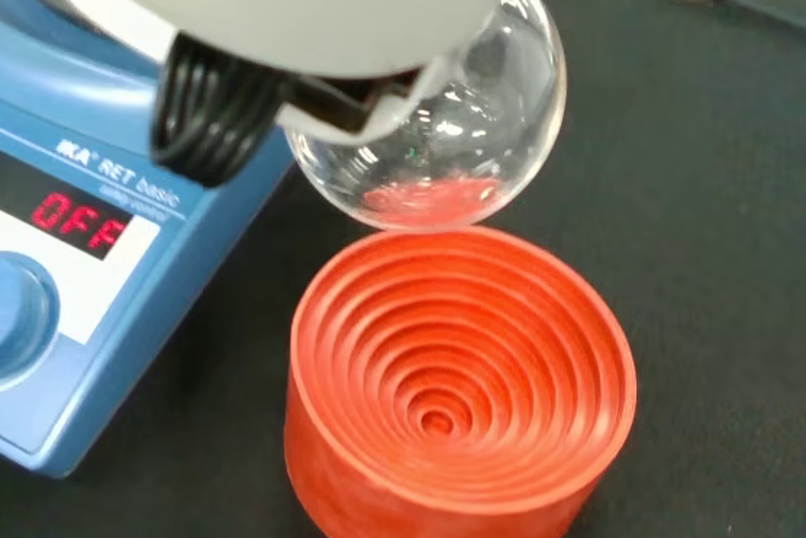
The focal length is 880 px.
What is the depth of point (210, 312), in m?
0.299
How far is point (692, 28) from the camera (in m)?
0.427
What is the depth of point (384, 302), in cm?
26.1
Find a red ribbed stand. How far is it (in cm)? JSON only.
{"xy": [463, 389], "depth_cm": 26.9}
